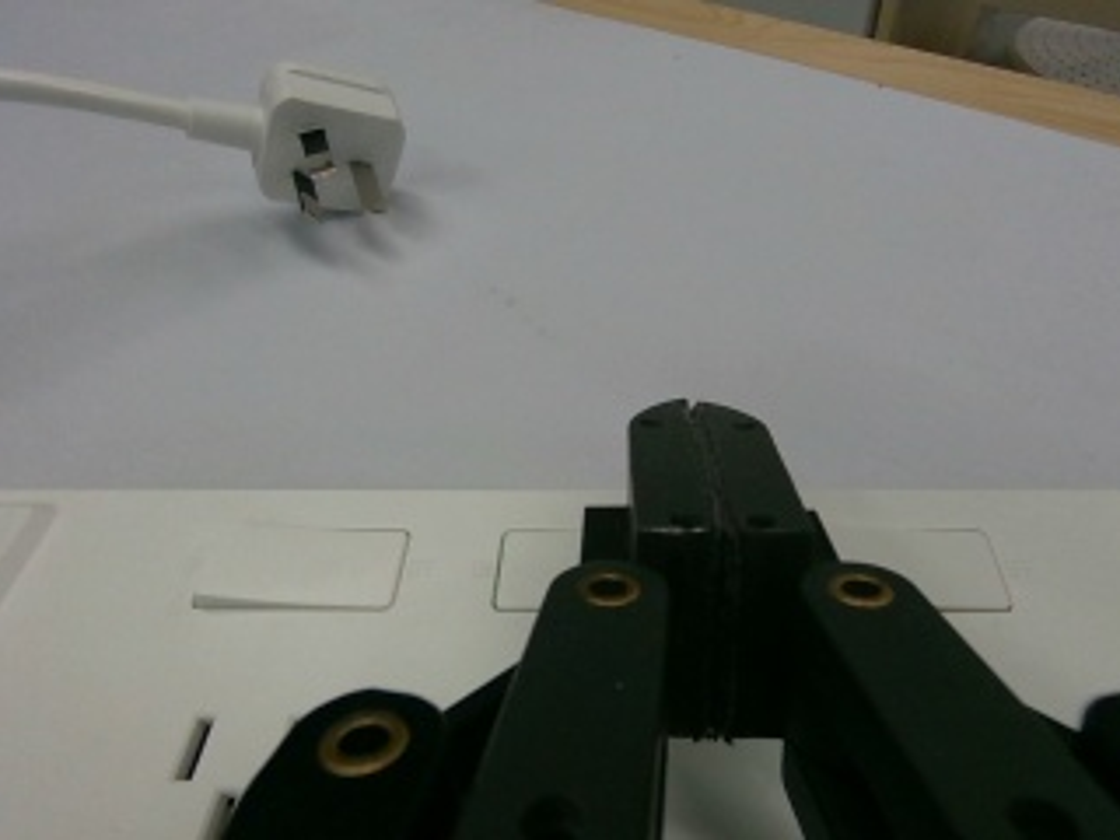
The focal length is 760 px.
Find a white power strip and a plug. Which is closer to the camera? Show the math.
White power strip: at (124, 628), depth ~ 10.6 cm
Plug: at (330, 145), depth ~ 20.3 cm
Depths: 10.6 < 20.3
Closer: white power strip
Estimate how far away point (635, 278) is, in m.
0.201
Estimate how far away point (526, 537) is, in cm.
11.6
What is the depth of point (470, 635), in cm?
10.4
